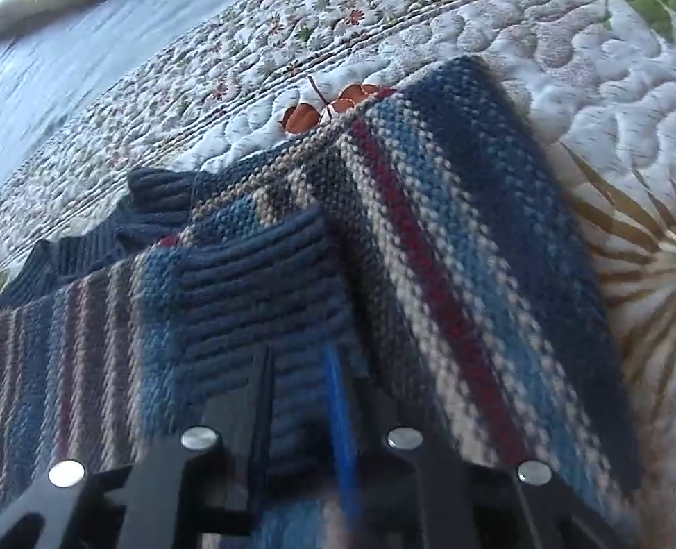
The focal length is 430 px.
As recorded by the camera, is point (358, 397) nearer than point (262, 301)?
Yes

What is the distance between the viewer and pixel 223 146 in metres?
0.227

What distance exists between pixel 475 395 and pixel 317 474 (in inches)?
2.04

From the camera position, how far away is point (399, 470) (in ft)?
0.236

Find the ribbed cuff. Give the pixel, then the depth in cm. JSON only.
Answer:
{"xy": [261, 278], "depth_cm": 15.3}

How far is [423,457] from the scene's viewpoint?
0.239ft

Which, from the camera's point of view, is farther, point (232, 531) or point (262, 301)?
point (262, 301)

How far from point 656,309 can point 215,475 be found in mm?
135

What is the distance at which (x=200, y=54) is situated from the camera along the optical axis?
29.3 centimetres

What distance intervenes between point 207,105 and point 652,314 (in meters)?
0.266

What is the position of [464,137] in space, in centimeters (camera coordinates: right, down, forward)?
(4.4, -4.6, 13.7)

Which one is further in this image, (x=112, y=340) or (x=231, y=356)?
(x=112, y=340)

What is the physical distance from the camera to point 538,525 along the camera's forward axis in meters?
0.057

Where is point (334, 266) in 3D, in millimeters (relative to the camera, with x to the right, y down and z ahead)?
(-1, -3, 144)

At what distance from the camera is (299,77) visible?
22.4 centimetres

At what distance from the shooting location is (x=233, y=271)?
15.8cm

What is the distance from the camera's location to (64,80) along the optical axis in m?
0.458

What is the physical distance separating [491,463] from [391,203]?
0.088 meters
